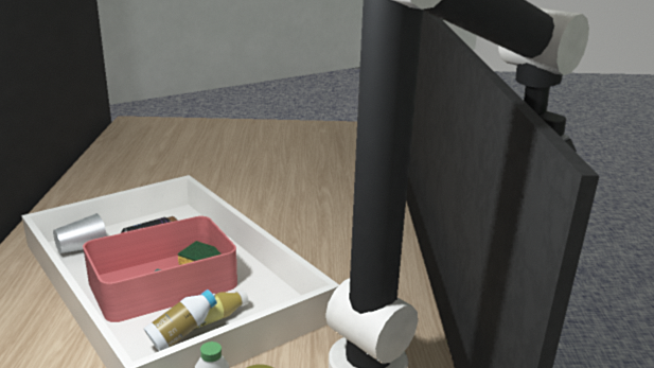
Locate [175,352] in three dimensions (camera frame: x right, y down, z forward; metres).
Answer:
(-0.232, 0.258, 0.948)

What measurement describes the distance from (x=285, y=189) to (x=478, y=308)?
27.47 inches

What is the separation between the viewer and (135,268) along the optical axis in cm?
128.2

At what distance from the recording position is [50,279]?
1.235 m

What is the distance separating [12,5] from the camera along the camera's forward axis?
4.805 feet

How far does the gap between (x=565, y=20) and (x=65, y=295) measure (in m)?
0.989

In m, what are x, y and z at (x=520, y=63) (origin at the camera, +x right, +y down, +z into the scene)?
(0.326, -0.203, 1.086)

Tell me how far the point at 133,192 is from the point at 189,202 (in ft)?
0.498

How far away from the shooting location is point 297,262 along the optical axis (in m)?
1.207

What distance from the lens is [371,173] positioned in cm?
84.8

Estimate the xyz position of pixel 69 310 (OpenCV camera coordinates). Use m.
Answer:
(-0.482, 0.236, 1.151)

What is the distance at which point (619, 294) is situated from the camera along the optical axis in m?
2.404

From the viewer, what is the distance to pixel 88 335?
106.7 cm

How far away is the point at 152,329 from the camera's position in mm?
1010

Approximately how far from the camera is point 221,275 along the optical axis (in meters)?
1.204
